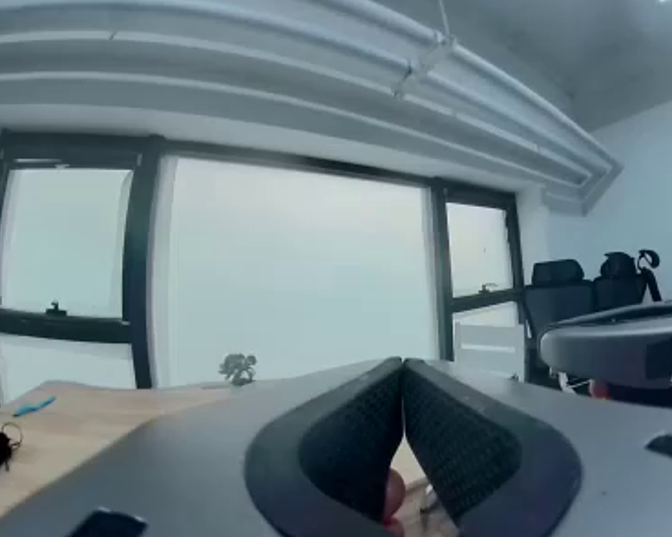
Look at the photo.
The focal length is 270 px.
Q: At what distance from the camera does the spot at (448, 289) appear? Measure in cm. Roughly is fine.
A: roughly 168 cm
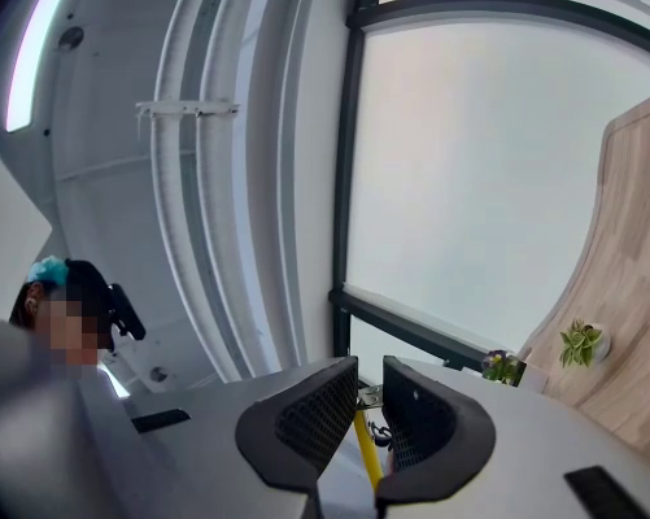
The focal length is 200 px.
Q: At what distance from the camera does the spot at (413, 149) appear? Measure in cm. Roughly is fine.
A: roughly 76 cm
